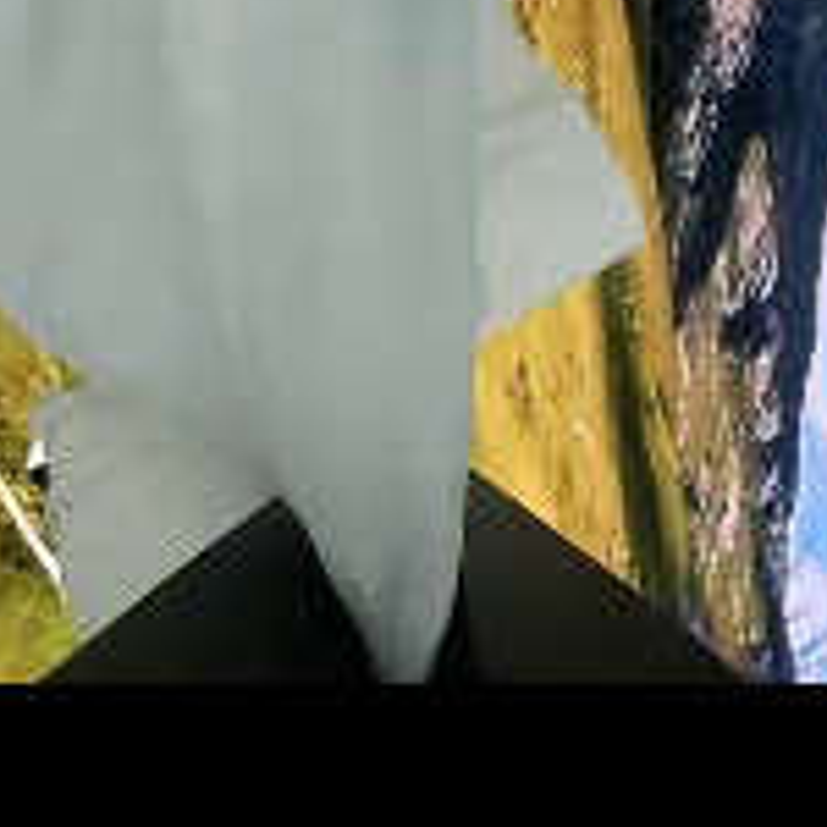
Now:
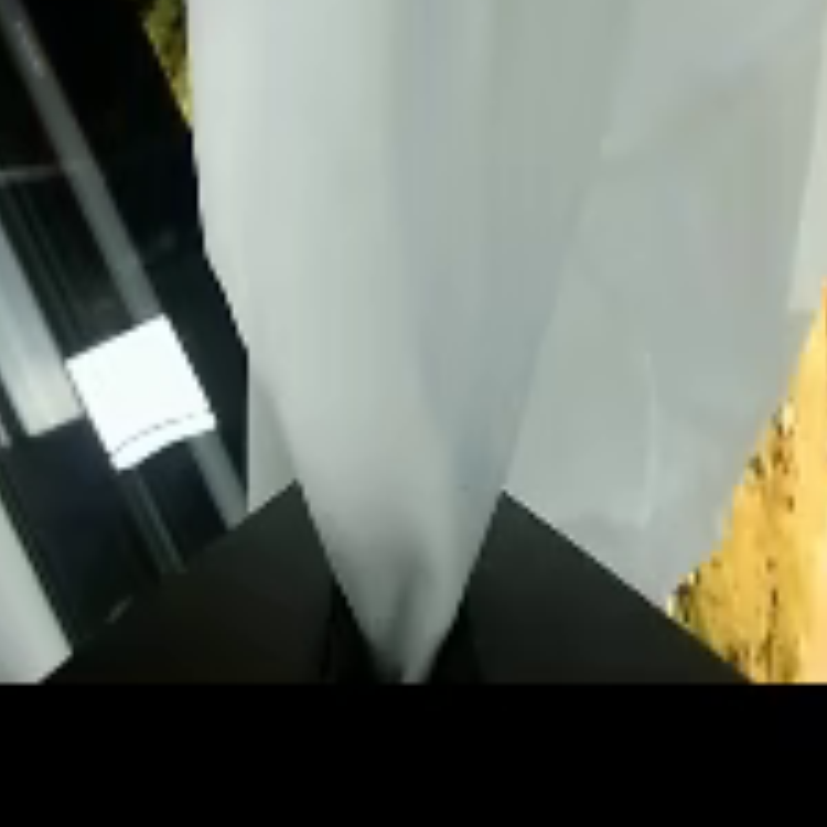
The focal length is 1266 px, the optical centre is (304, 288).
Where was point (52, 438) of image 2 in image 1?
out of view
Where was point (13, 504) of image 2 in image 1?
out of view
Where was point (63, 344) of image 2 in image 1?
out of view
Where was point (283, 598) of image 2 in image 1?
on the gripper
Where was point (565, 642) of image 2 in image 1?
on the gripper
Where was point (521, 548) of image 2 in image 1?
on the gripper
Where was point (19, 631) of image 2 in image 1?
out of view
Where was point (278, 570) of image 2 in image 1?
on the gripper
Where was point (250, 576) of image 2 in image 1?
on the gripper
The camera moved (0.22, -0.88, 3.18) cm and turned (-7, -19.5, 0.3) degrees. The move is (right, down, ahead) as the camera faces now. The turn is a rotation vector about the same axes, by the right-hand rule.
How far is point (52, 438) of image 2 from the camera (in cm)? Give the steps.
Match in image 1: out of view, so can't triangulate
Depth by eye ≈ 51.0 cm
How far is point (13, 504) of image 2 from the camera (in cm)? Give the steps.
Match in image 1: out of view, so can't triangulate
Depth by eye ≈ 50.7 cm
